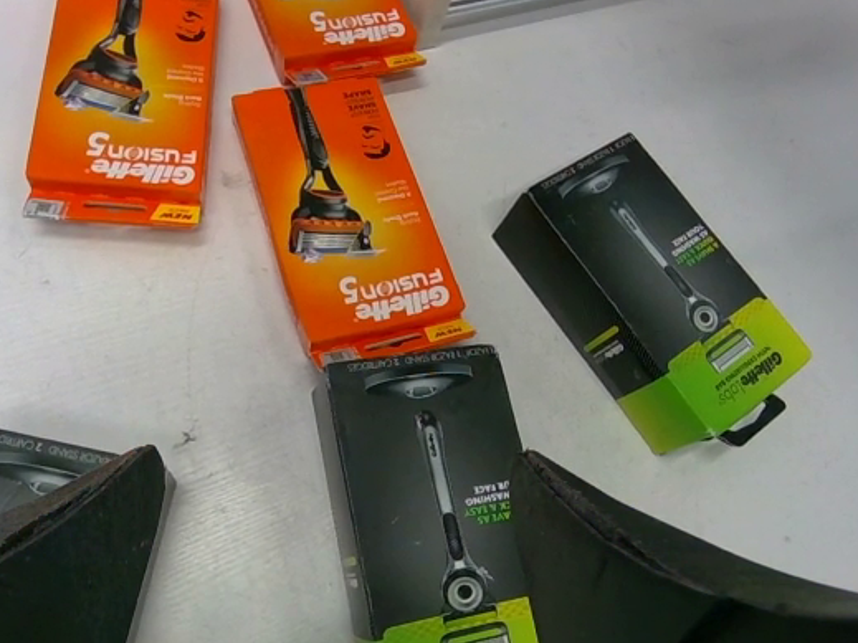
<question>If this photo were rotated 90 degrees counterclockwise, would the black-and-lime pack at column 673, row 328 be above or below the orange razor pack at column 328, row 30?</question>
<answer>above</answer>
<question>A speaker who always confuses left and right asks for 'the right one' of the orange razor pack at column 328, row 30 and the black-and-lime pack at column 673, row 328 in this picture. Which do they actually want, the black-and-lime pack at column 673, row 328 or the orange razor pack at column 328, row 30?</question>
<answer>the orange razor pack</answer>
